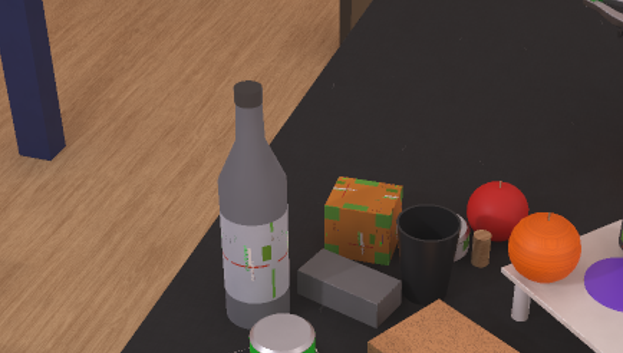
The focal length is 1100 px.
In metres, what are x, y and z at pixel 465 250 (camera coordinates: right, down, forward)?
(0.198, 0.095, 1.399)

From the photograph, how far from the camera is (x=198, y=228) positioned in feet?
9.27

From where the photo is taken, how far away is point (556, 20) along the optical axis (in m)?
2.01

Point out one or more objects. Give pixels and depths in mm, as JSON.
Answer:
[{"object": "cylinder", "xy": [481, 248], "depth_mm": 1372}, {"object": "box", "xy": [349, 287], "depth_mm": 1296}, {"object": "bottle", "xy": [253, 217], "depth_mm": 1204}]

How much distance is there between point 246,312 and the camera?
1.28 meters

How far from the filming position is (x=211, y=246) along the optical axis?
1.43 m

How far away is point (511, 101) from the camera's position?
1.75m

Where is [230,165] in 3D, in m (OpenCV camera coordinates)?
(-0.087, -0.011, 1.196)

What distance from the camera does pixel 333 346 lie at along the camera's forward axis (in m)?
1.26

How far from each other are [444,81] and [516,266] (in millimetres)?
636

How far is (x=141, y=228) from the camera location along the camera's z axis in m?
2.83

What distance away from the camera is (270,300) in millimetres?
1273
